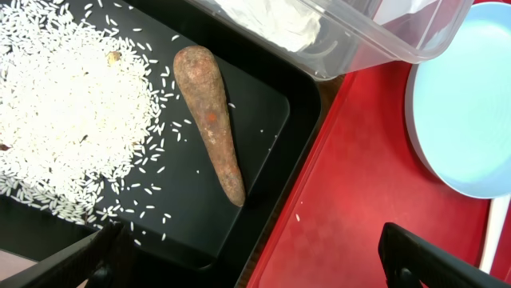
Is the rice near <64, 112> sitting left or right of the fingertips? Left.
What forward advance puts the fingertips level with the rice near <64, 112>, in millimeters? ~106 millimeters.
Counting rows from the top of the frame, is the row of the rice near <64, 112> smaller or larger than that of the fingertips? Smaller.
